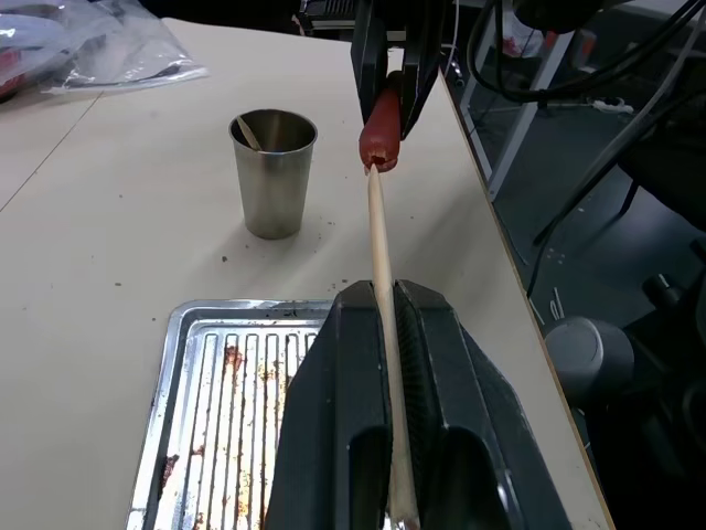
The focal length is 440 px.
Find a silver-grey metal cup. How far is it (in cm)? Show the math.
Pixel: (274, 173)
Edge pixels: (273, 109), (273, 239)
Span in the image = 239 − 109 = 130 px
Actual span ≈ 9.3 cm
Distance from the camera = focal length × actual span / span in the image = 440 × 9.3 / 130 = 31.5 cm
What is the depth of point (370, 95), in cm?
18.1
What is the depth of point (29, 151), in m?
0.387
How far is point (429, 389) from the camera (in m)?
0.064
